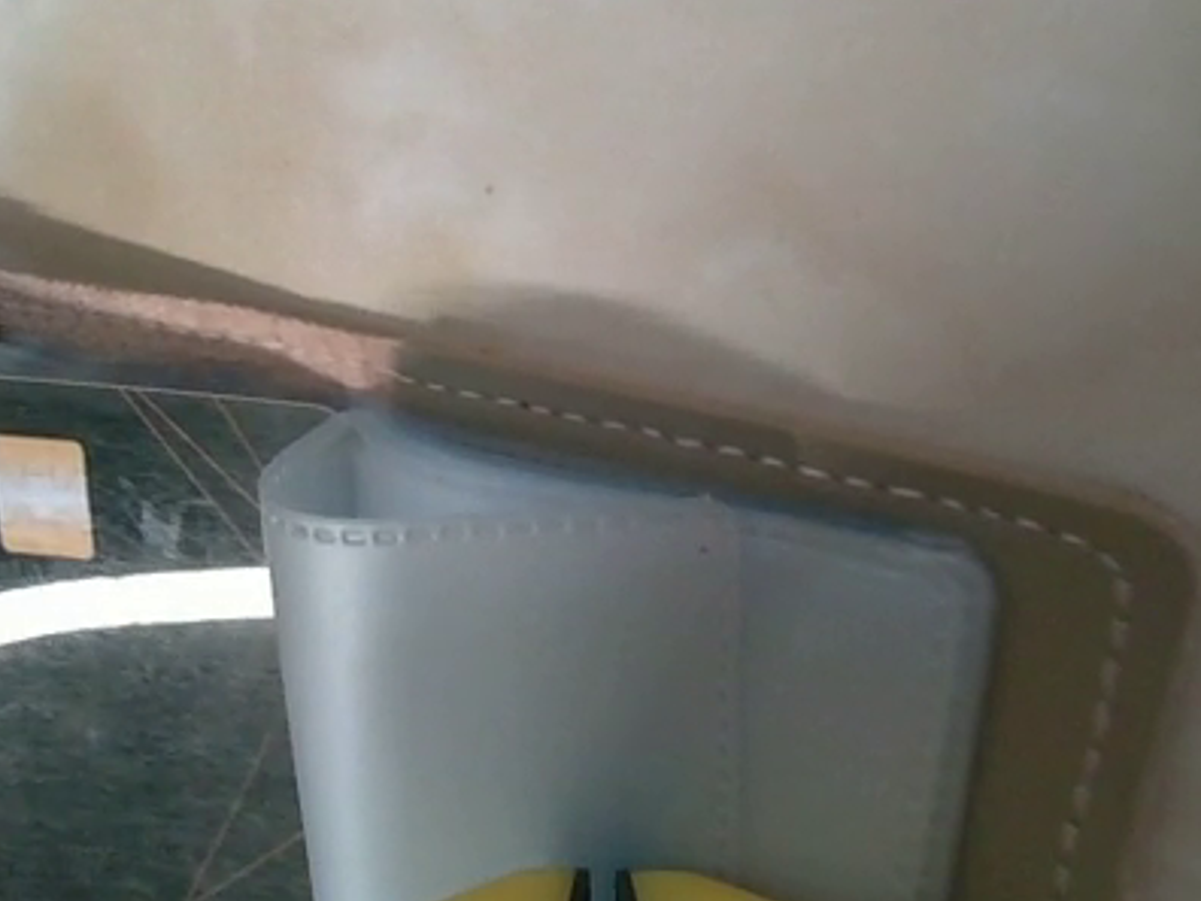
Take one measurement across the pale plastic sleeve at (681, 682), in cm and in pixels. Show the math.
True span ≈ 5.5 cm
Edge pixels: (283, 677), (984, 687)
Apparent span = sqrt((984 - 283)^2 + (687 - 677)^2) = 701 px
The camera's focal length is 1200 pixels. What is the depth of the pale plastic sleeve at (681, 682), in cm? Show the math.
Depth = focal length * true span / apparent span = 1200 * 5.5 / 701 = 9.4 cm
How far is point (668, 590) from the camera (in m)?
0.086
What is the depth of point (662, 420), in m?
0.086
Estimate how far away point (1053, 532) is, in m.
0.075
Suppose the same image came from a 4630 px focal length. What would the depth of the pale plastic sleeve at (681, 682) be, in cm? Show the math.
Depth = focal length * true span / apparent span = 4630 * 5.5 / 701 = 36.3 cm
